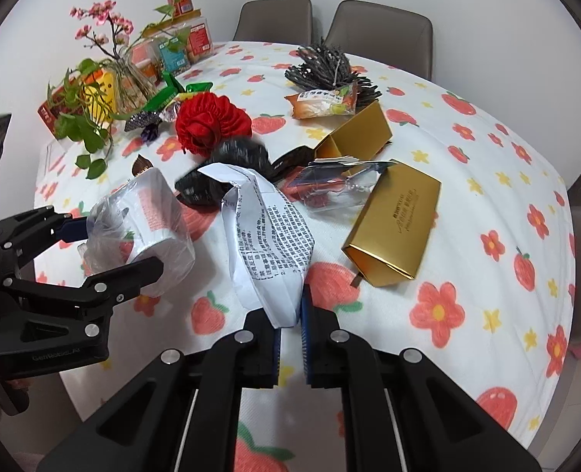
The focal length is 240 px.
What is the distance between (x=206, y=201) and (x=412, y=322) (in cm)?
21.1

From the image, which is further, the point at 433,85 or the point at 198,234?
the point at 433,85

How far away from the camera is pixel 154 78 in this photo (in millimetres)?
442

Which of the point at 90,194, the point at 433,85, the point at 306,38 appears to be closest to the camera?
the point at 90,194

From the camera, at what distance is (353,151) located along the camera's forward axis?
0.720 feet

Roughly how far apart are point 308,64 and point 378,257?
1.046ft

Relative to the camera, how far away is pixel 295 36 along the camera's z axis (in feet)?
2.457

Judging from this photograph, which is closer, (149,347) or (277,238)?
(277,238)

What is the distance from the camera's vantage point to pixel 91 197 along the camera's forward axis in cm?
27.1

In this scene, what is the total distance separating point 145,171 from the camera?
144 millimetres

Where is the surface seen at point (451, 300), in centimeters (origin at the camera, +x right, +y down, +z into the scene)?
(14.0, 5.7, 16.5)

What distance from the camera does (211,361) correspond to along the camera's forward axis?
0.063 metres

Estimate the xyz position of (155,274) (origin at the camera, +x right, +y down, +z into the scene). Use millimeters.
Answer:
(-82, 24, 126)

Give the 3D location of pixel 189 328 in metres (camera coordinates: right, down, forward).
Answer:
(-0.084, 0.078, 0.174)

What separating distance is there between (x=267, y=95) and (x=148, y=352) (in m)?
0.391

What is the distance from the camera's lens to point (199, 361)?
0.224ft

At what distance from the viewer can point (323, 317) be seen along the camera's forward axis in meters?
0.092

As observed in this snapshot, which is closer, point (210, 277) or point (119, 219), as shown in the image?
point (119, 219)

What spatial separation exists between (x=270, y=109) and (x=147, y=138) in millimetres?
201

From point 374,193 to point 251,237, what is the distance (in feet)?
0.357

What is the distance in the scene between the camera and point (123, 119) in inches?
11.36

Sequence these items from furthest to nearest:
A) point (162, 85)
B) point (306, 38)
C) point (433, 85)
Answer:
point (306, 38) > point (162, 85) > point (433, 85)

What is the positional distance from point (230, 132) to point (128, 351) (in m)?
0.244
